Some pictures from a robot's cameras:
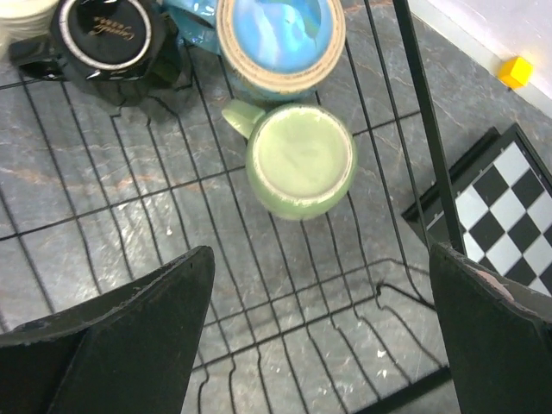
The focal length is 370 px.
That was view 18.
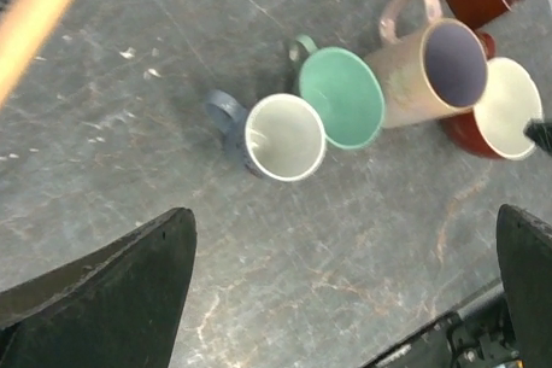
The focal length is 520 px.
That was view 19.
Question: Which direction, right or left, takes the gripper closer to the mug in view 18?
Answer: left

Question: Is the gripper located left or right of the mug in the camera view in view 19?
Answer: left

